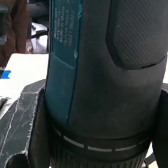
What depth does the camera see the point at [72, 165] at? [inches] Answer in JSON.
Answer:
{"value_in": 3}
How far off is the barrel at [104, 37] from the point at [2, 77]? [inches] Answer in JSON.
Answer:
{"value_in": 20}
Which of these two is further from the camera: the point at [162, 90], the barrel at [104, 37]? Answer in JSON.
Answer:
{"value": "point at [162, 90]"}
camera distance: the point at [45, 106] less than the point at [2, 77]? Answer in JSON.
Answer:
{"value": true}
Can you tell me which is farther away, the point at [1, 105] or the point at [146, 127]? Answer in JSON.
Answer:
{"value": "point at [1, 105]"}
